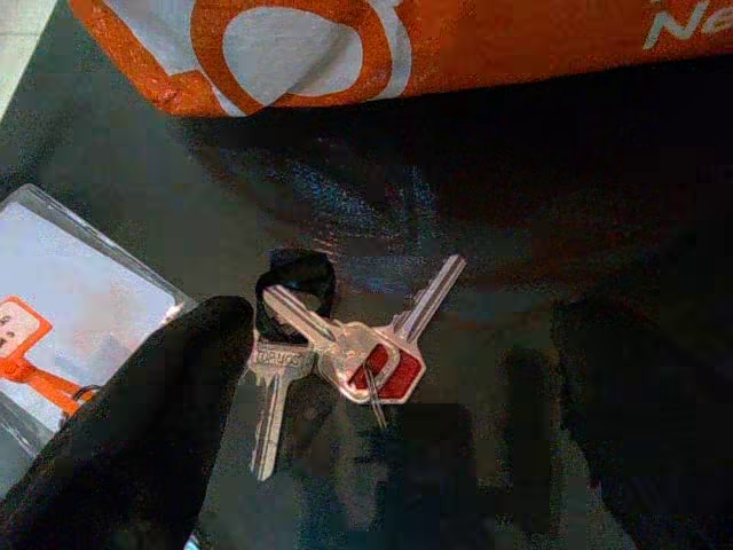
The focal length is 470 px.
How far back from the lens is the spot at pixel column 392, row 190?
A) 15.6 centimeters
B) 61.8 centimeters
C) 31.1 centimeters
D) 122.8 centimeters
A)
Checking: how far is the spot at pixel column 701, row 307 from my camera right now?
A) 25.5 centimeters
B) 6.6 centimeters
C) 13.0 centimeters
C)
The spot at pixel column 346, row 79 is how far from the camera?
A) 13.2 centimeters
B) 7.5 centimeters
A)
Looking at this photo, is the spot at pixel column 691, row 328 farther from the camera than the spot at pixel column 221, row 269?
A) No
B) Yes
A)
